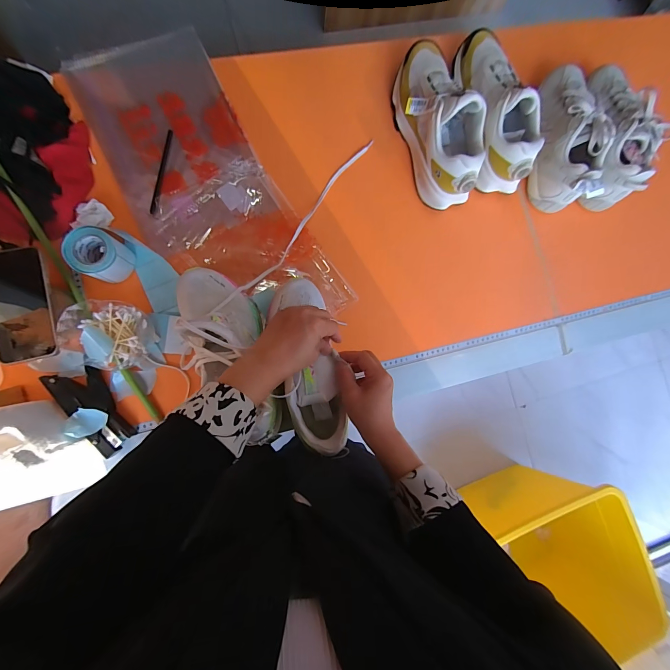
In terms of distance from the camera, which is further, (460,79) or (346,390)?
(460,79)

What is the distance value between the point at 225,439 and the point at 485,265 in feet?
1.756

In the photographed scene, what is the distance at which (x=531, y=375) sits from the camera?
1441mm

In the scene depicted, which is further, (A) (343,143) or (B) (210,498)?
(A) (343,143)

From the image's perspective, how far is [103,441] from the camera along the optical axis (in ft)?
1.569

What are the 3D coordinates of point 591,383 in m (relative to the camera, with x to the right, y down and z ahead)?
(1.173, 0.223, 1.476)

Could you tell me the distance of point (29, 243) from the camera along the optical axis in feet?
1.598

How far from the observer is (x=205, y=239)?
531mm

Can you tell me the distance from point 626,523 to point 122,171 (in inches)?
63.72

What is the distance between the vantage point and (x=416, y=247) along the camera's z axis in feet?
1.937

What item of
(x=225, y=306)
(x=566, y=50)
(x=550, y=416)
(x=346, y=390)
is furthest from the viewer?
(x=550, y=416)

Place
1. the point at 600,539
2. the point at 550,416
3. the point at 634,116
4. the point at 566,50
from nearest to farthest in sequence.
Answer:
the point at 634,116, the point at 566,50, the point at 600,539, the point at 550,416

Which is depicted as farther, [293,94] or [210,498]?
[293,94]

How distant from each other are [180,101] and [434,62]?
17.10 inches

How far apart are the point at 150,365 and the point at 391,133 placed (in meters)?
0.577

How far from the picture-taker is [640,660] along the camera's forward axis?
40.21 inches

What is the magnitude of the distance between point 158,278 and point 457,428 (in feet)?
4.125

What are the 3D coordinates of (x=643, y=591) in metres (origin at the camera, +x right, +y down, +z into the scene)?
(0.970, 0.808, 1.016)

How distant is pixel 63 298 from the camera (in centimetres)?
46.0

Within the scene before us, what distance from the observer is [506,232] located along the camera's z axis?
0.604 metres

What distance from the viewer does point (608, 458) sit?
4.944 feet

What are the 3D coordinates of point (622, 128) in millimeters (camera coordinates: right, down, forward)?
(486, -350, 547)

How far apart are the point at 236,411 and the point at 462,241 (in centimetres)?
50.5
